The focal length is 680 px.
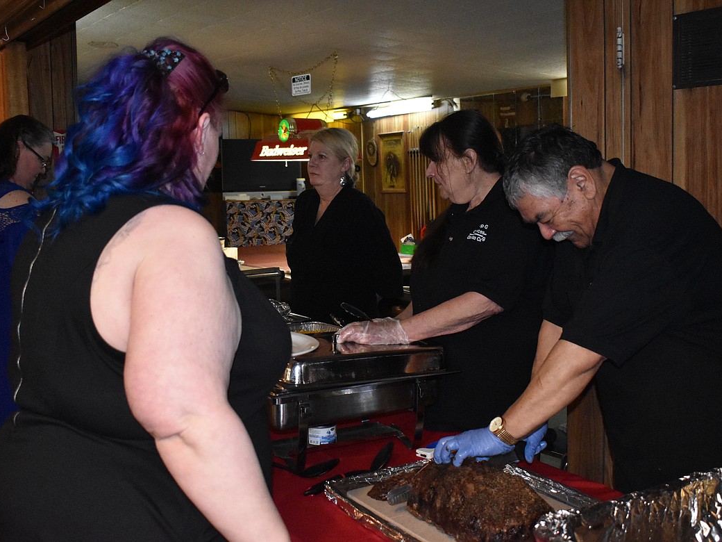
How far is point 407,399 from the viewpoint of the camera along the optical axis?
1.67 meters

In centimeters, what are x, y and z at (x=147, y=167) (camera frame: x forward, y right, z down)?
(93, -29, -14)

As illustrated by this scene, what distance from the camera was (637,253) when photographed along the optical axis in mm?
1338

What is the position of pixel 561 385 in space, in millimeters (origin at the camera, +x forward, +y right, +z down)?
(1389, 412, 234)

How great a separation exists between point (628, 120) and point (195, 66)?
1320 mm

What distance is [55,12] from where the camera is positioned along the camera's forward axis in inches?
101

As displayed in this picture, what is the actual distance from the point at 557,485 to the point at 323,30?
4.14 metres

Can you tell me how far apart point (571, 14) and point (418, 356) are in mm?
1090

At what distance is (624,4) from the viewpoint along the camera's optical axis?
183 centimetres

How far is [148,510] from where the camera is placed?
3.04 feet

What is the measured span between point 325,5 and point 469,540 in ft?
12.1

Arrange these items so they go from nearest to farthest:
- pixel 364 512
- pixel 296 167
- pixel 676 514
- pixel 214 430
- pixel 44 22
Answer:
pixel 214 430 < pixel 676 514 < pixel 364 512 < pixel 44 22 < pixel 296 167

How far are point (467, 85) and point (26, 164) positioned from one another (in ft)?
18.8

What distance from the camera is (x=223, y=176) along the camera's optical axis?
8935 millimetres

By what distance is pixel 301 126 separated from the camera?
220 inches

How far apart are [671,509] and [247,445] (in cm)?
66

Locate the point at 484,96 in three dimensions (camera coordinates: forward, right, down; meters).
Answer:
(8.03, 1.46, -2.06)

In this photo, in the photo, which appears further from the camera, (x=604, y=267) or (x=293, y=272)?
(x=293, y=272)

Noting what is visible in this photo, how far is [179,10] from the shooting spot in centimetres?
436

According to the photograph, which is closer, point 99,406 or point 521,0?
point 99,406

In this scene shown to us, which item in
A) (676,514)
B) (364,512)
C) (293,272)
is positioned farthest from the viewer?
(293,272)

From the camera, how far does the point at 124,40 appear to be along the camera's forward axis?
5.31 meters

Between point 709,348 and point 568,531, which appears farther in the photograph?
point 709,348
